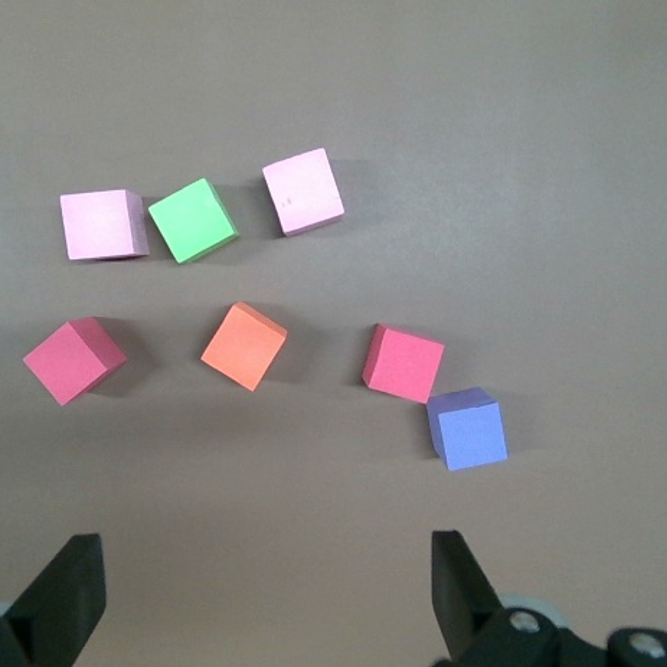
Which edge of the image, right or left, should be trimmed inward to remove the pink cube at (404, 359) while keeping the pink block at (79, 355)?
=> Right
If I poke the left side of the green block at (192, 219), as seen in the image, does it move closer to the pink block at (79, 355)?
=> No
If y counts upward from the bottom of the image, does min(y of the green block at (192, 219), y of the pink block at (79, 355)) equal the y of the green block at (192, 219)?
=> No
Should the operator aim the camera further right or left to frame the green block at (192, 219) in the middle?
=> Left
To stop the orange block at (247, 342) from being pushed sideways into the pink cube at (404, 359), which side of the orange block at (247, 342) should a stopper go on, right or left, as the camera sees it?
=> Right
